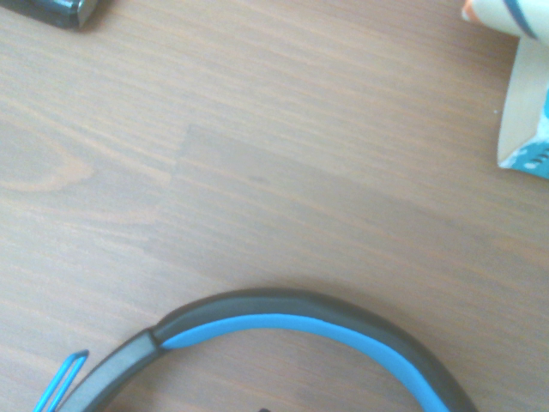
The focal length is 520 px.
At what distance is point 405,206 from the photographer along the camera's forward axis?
176mm

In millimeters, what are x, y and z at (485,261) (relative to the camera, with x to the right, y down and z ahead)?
(70, 20, 175)

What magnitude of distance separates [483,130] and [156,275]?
0.396ft

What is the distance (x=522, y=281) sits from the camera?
17.4 cm

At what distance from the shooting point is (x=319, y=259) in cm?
17.6

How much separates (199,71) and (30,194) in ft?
0.23

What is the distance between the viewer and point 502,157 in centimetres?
16.6

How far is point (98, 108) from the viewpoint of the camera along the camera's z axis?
0.18 meters

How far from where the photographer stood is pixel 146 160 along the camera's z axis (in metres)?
0.18

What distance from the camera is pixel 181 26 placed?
0.18m

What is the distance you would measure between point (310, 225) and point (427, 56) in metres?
0.07

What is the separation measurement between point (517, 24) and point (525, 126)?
3.2 cm

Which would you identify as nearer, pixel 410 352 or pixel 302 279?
pixel 410 352

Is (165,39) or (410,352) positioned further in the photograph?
(165,39)

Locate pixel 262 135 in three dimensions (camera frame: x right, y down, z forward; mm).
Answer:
(-5, -23, 179)

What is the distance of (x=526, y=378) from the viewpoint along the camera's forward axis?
0.17 metres

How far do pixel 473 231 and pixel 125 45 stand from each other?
0.442ft

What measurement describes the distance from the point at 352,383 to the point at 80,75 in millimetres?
140

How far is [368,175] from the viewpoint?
0.582 ft

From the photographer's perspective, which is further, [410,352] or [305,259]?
[305,259]

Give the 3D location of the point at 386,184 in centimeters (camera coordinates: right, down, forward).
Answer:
(3.8, -0.6, 17.7)
